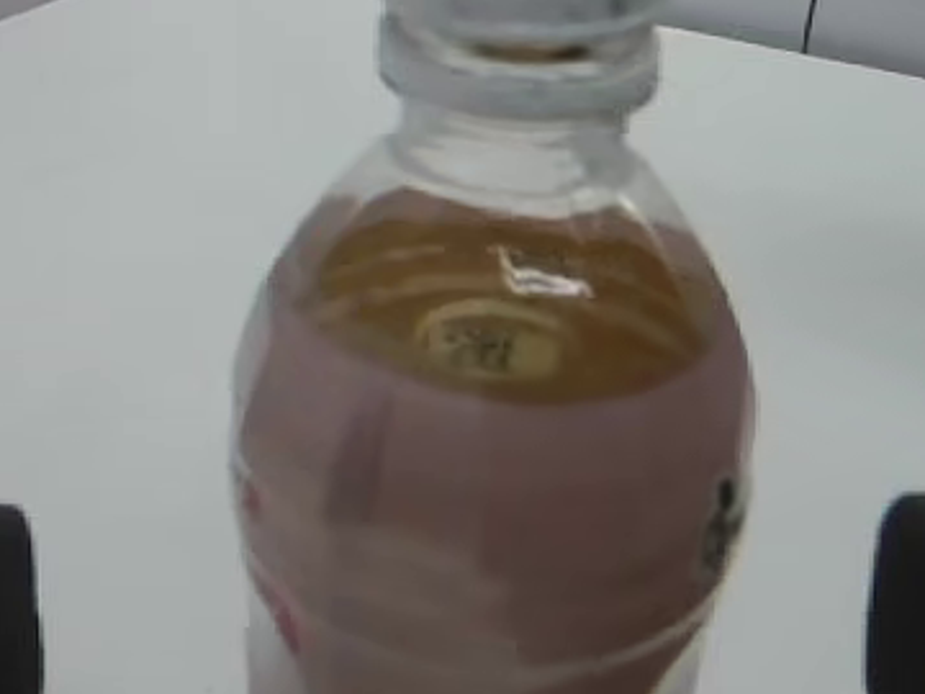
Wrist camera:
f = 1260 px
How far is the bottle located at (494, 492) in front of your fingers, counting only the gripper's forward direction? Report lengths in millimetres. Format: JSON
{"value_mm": 8}
